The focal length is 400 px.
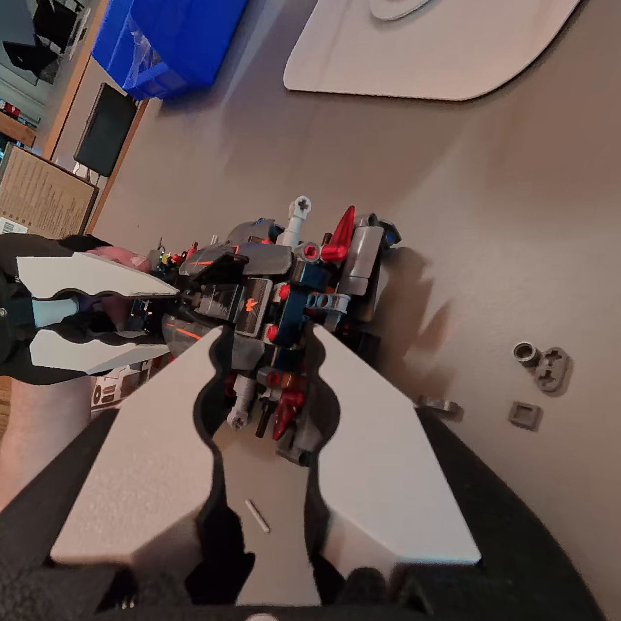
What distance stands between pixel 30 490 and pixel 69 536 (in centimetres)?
1.4

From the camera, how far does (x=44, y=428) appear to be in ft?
1.14

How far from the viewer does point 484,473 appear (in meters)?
0.08

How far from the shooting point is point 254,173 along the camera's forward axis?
347mm

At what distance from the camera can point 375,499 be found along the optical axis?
69mm

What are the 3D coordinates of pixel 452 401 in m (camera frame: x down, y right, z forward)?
(0.037, 0.055, 0.160)

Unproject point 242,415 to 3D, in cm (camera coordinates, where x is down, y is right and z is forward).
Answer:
(4.8, -3.2, 17.1)

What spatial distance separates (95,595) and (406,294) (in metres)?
0.17

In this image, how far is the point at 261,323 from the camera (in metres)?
0.16

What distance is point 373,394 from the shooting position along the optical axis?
98 millimetres

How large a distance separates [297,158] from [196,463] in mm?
273

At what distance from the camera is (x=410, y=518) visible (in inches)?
2.62

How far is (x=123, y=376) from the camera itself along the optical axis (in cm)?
40.4

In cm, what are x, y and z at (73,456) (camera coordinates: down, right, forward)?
(3.0, -4.8, 7.2)

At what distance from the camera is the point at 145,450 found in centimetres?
7.5
